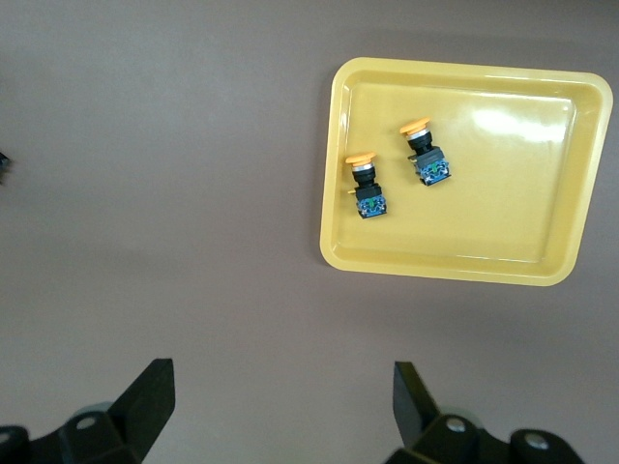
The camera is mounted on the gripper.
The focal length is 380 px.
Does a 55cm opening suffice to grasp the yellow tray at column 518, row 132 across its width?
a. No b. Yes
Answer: b
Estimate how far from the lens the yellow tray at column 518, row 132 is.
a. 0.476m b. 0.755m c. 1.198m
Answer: a
